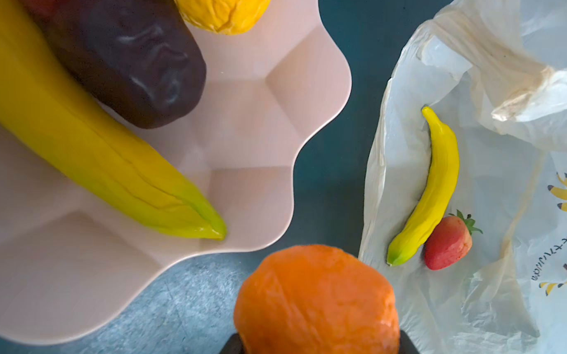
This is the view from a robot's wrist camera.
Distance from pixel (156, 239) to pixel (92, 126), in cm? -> 5.4 cm or so.
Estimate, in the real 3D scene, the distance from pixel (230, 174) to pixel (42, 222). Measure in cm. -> Around 8.7 cm, point to point.
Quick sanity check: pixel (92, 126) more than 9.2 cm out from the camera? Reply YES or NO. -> YES.
